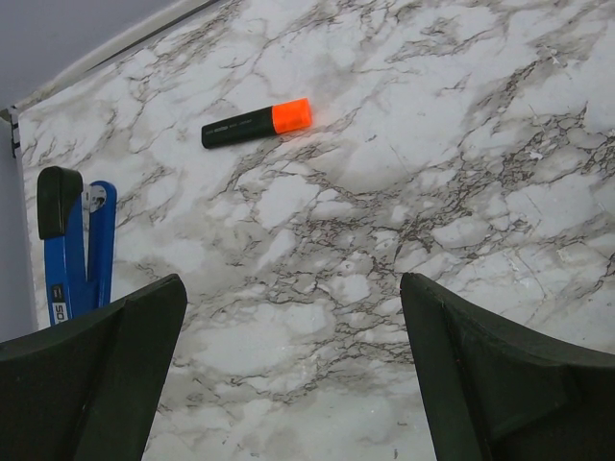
Prompt: Which is horizontally closer to the image's left edge, the blue stapler or the orange cap @ 291,115?
Response: the blue stapler

Prompt: Suppose the picture is spun 180°: on which side of the blue stapler does the orange cap @ 291,115 land, left or right?
Response: left

